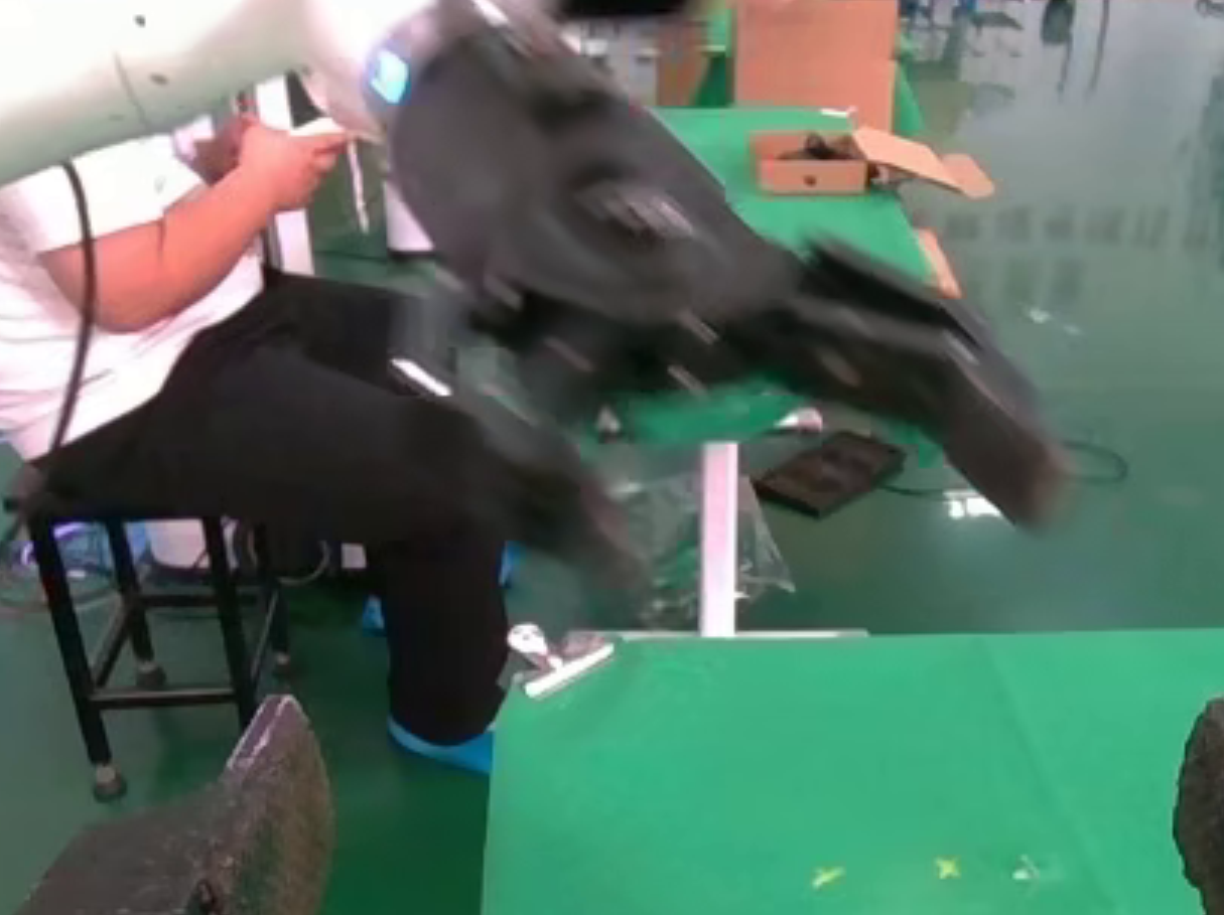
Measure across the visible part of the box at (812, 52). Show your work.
Actual size ≈ 38.1 cm
Endpoints: (736, 47), (892, 58)
Apparent size = √((892 - 736)² + (58 - 47)²) = 156 px
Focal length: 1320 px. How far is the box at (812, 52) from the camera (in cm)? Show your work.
Distance from the camera = focal length × actual size / apparent size = 1320 × 38.1 / 156 = 322.4 cm
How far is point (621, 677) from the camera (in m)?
0.887
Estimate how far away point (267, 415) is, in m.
1.563
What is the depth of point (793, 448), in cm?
293.0
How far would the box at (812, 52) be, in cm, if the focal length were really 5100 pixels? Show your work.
Distance from the camera = focal length × actual size / apparent size = 5100 × 38.1 / 156 = 1245.6 cm
